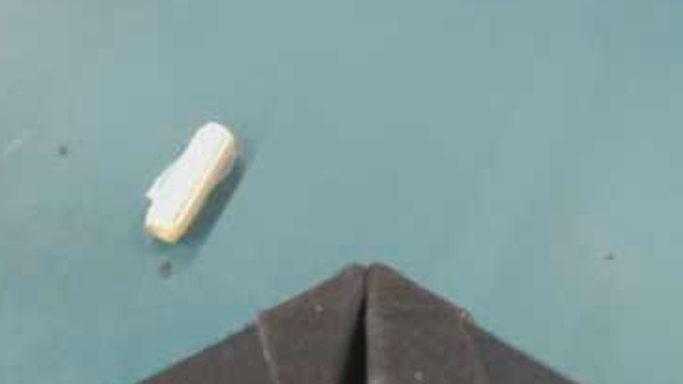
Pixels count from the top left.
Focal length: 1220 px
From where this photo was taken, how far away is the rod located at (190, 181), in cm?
22.3 cm
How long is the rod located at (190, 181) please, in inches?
1.0 in
